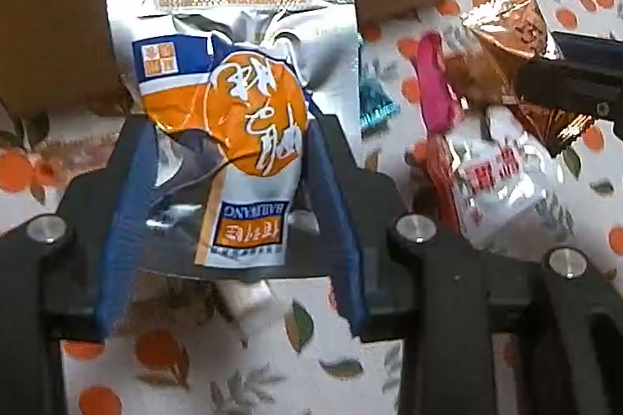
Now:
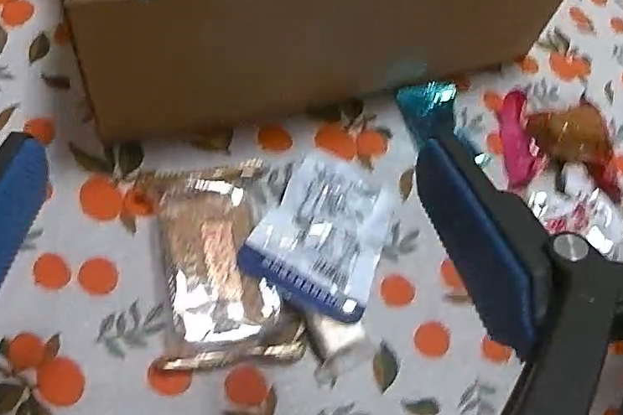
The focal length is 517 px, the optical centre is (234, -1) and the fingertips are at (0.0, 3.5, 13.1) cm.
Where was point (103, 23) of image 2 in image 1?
out of view
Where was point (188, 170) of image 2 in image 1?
[90, 137]
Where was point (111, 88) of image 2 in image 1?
out of view
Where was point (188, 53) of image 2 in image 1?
[62, 20]
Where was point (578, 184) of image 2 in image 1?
[503, 129]
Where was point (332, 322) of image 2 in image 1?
[234, 282]
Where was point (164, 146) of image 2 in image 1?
[68, 115]
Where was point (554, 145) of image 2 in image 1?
[474, 89]
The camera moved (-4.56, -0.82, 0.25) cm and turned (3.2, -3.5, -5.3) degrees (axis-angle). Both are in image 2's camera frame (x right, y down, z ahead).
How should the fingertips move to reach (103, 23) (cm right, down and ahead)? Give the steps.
Same point in image 1: out of view, so can't triangulate
Depth ~ 20.3 cm
Right of the camera ~ -5.3 cm
Down from the camera ~ 1.0 cm
Offset = (right, down, depth) - fingertips = (-5.3, 1.0, 20.3) - (0.0, 3.5, 13.1) = (-5.3, -2.5, 7.2) cm
Would the fingertips close on that exact spot? no
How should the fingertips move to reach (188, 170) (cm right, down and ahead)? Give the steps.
Same point in image 1: (90, 137)
Lens distortion: too large to triangulate
Depth ~ 25.7 cm
Right of the camera ~ -2.4 cm
Down from the camera ~ 8.9 cm
Offset = (right, down, depth) - fingertips = (-2.4, 8.9, 25.7) - (0.0, 3.5, 13.1) = (-2.4, 5.4, 12.6) cm
Would the fingertips close on that exact spot? no
